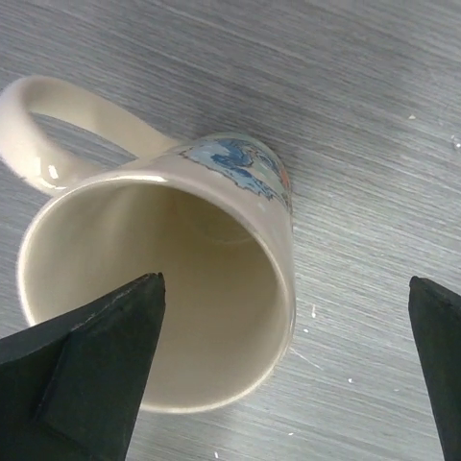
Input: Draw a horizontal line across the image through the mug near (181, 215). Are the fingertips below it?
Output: Yes
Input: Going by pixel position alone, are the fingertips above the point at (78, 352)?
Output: Yes
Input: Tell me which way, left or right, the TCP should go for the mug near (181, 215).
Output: Left
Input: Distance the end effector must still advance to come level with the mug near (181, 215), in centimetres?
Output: 8.7 centimetres
